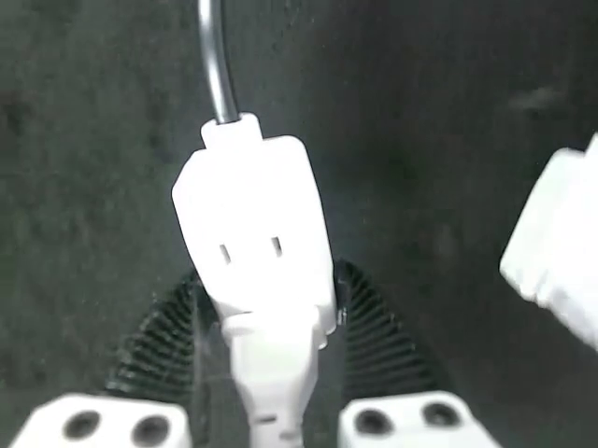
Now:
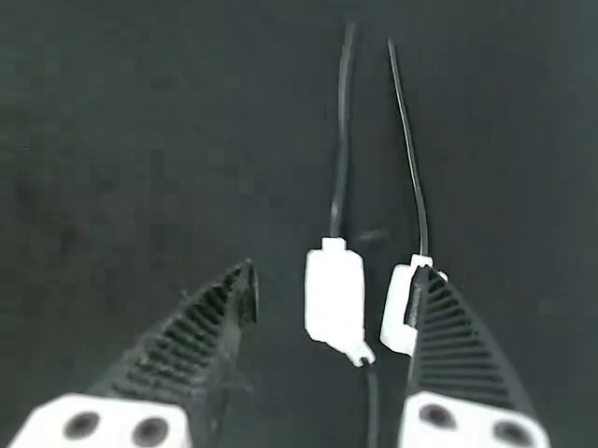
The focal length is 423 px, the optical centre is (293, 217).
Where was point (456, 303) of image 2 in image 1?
on the gripper
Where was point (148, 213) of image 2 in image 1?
[138, 73]
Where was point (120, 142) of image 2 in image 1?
out of view
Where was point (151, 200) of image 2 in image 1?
[140, 49]
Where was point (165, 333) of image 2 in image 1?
on the gripper
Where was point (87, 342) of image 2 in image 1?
[87, 262]
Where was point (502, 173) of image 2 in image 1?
out of view
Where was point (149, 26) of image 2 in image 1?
out of view
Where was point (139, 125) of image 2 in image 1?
out of view
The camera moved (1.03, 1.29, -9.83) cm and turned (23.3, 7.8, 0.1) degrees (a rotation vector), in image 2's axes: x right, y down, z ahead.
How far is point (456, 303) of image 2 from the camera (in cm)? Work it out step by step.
Match in image 1: it moves with the camera, so can't triangulate
Estimated depth: about 11.0 cm
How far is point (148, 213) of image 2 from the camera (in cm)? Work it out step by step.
Match in image 1: (138, 73)
Lens distortion: small
With the camera's turn undone = (138, 73) rotated by (-23.3, -7.8, -0.1) degrees = (79, 248)
Parallax in x = 79 - 148 = -69 px
Pixels from centre = 79 - 293 = -214 px
Depth = (focal length * move right - pixels from centre * move ahead) / parallax = (423 * 1.03 - (-214) * (-9.83)) / (-69) = (435.69 - 2103.62) / (-69) = -1667.93 / (-69) = 24.2 cm
